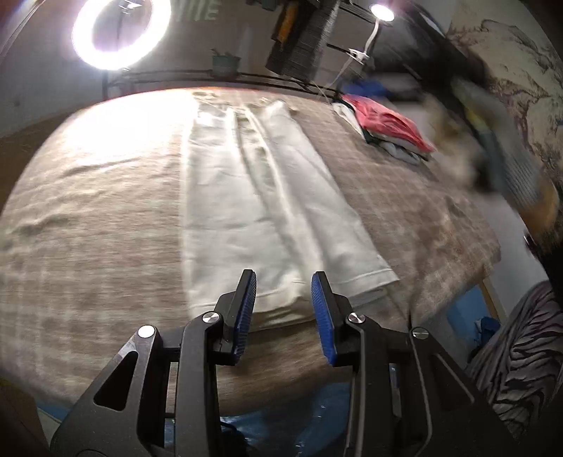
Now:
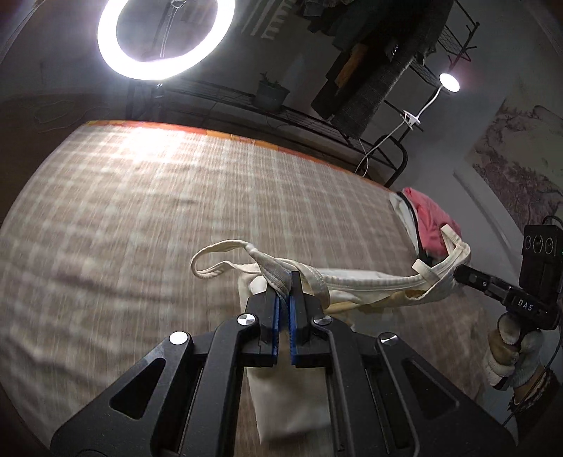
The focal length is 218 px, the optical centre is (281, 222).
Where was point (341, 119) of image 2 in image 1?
[289, 66]
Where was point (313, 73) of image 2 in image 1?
[262, 40]
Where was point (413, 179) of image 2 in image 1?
hidden
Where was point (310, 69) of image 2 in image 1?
[258, 37]
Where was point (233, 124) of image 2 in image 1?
hidden
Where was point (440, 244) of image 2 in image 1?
[380, 123]
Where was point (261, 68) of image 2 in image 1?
[214, 46]
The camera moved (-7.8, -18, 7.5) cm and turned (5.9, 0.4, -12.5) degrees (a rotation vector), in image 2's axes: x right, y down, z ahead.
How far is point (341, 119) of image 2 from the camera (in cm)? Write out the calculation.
Same point in image 1: (289, 66)
Lens distortion: too large to triangulate
Depth ≈ 81.5 cm
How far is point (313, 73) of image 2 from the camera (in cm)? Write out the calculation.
Same point in image 1: (262, 40)
Lens distortion: too large to triangulate
Depth ≈ 113.0 cm
